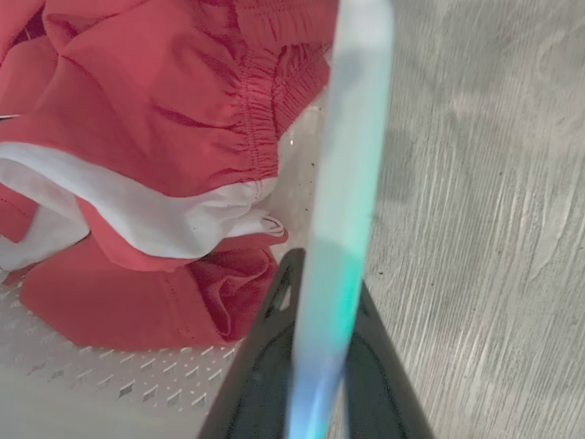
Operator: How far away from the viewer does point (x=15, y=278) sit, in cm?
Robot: Estimated at 22.8 cm.
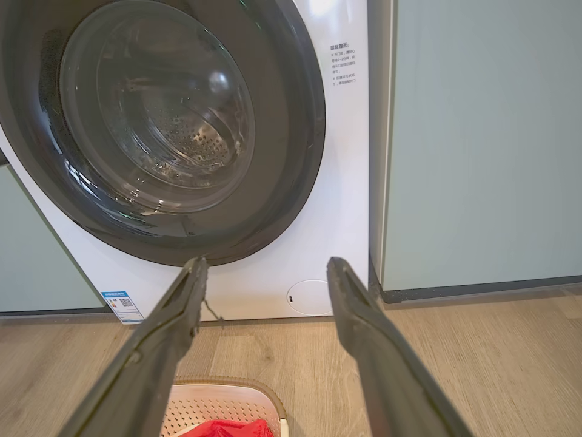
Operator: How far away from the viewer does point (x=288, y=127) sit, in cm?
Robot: Estimated at 40.0 cm.
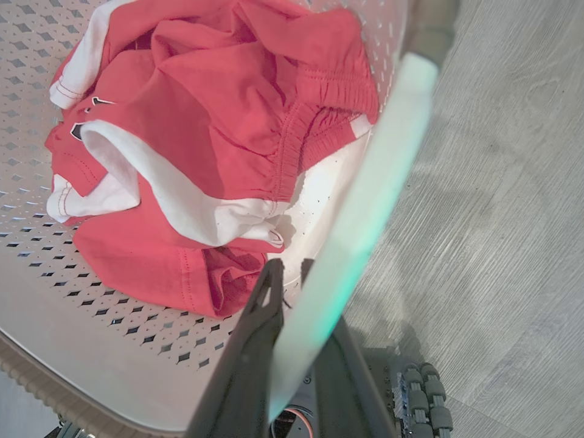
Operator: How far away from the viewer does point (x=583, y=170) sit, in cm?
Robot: Estimated at 34.5 cm.
